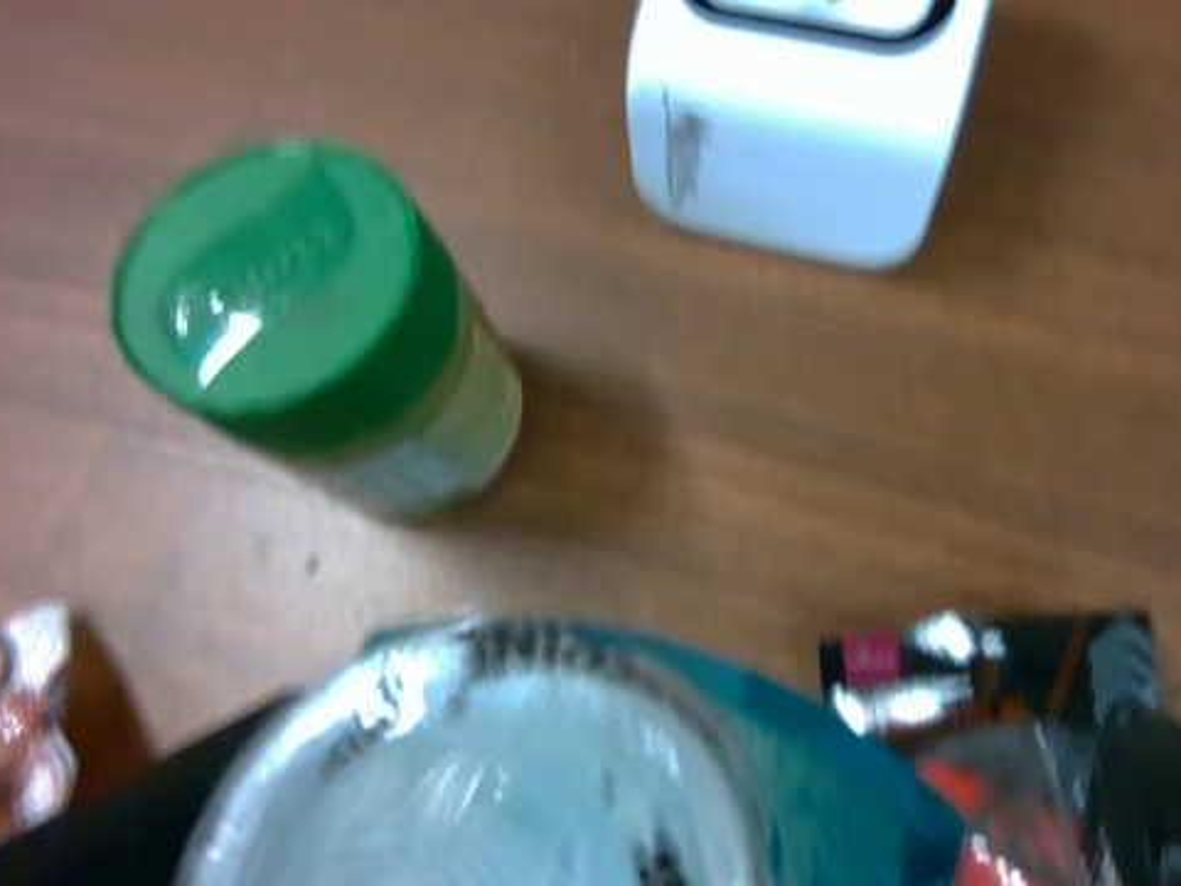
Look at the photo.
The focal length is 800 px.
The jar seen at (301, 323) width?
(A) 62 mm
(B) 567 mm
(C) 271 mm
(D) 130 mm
(A) 62 mm
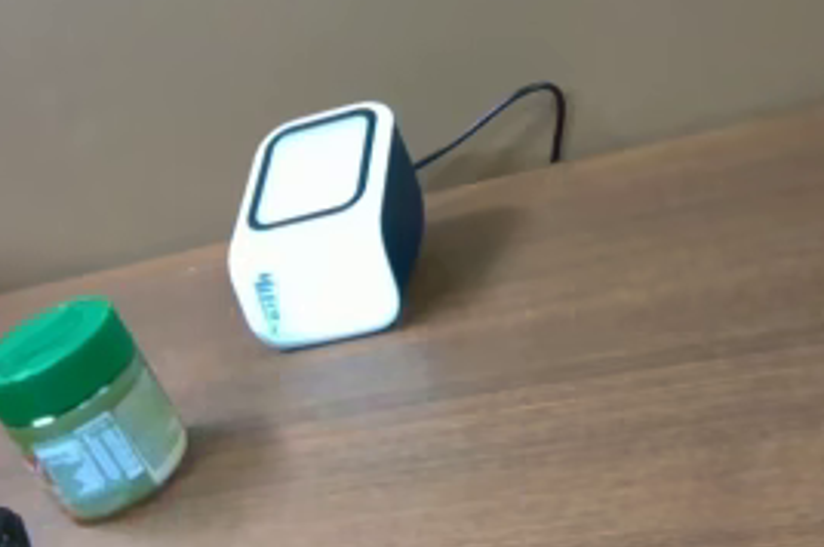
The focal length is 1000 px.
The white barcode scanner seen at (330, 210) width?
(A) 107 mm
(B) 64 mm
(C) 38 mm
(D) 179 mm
(A) 107 mm
